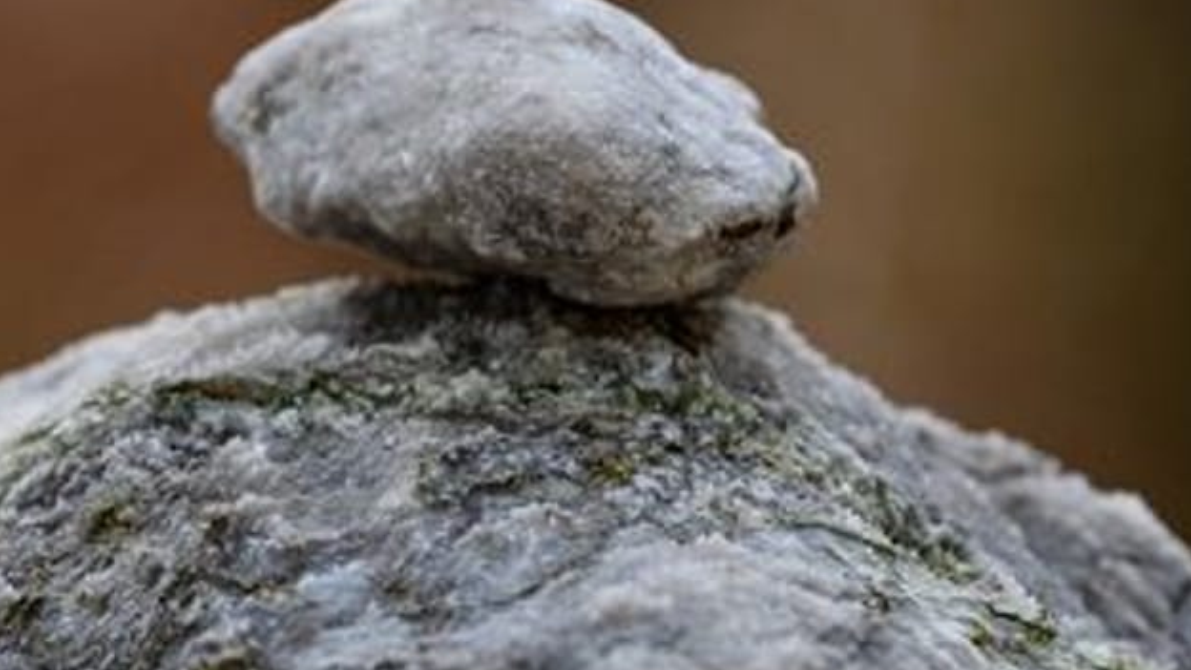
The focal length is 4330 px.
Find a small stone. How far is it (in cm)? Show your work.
Position in the image: (512, 142)
Endpoints: (224, 84), (808, 199)
Apparent span = sqrt((808 - 224)^2 + (199 - 84)^2) = 595 px
Real span ≈ 5.8 cm
Distance = focal length * real span / apparent span = 4330 * 5.8 / 595 = 42.2 cm
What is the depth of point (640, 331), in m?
0.43
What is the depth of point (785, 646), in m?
0.36
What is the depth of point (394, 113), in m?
0.43
